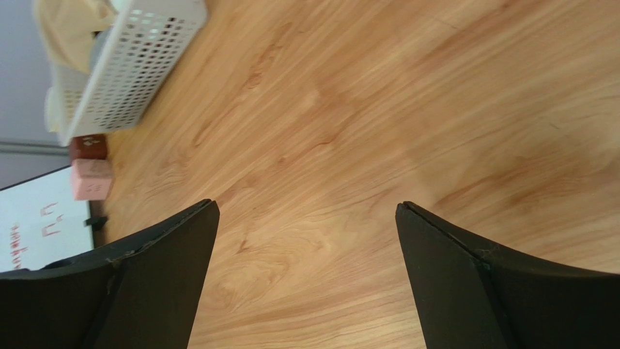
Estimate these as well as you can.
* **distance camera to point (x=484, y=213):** 0.190 metres
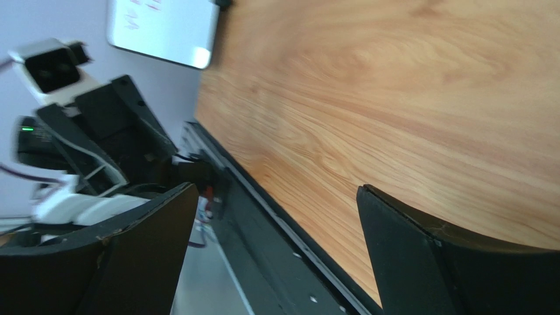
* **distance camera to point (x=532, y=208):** 0.131 metres
